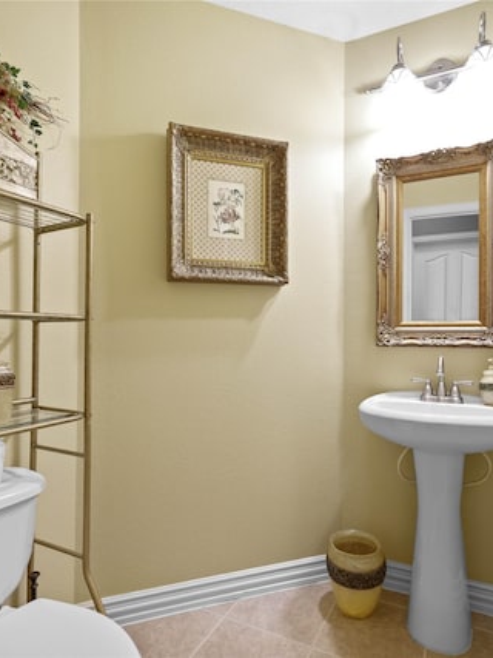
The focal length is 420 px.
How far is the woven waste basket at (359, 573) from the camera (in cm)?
162.2
